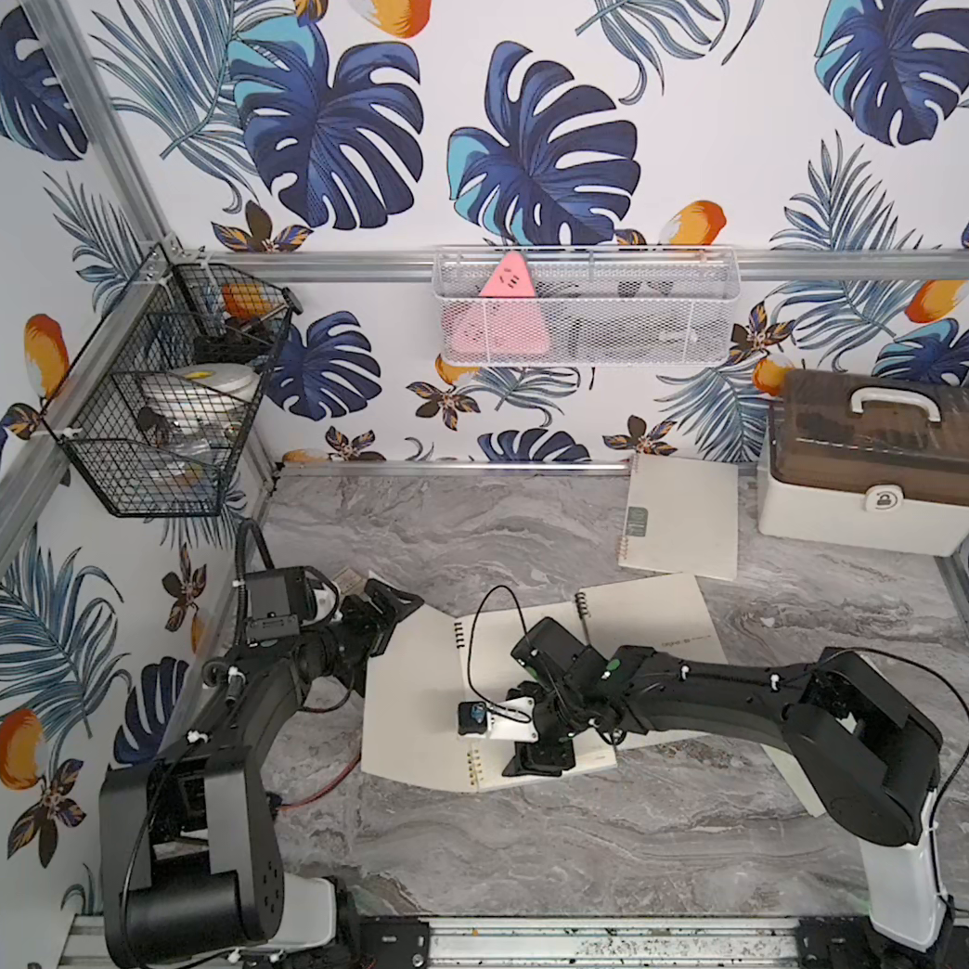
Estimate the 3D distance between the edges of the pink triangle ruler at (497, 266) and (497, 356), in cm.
11.4
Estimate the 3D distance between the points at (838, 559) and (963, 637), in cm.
20.9
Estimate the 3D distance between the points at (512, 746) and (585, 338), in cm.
56.5
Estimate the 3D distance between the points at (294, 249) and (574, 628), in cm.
65.9
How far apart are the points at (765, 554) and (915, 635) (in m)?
0.248
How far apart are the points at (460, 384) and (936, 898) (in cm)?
93.1
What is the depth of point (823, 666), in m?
0.540
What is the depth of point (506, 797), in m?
0.875
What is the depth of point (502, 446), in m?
1.259
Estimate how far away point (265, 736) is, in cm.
56.8
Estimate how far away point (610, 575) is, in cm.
109.5
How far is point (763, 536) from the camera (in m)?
1.140
